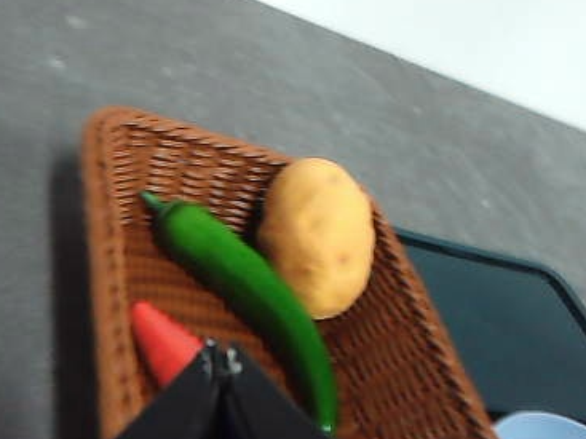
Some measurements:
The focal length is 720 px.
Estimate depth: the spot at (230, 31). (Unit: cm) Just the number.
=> 71.4
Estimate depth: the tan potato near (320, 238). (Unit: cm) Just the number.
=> 39.1
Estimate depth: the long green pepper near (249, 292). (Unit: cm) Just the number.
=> 38.1
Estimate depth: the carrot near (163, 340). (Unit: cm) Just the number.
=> 32.6
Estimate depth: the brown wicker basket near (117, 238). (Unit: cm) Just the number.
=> 30.9
